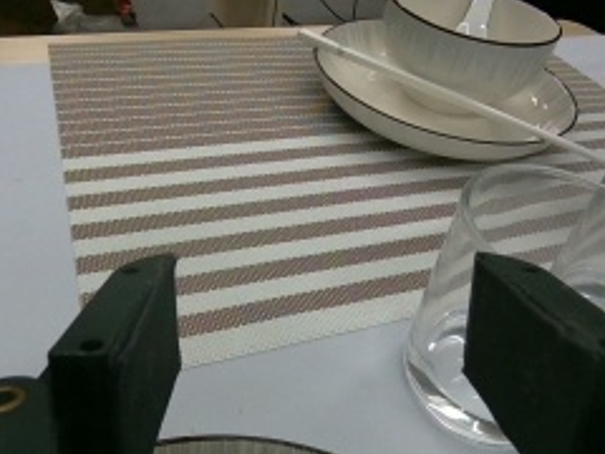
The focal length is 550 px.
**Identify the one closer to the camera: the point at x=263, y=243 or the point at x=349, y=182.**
the point at x=263, y=243

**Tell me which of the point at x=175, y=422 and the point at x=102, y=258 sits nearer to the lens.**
the point at x=175, y=422

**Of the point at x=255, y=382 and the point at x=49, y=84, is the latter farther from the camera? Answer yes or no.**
yes

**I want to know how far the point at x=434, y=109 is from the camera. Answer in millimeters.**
382 millimetres

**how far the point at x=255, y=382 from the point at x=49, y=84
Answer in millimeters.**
257 millimetres

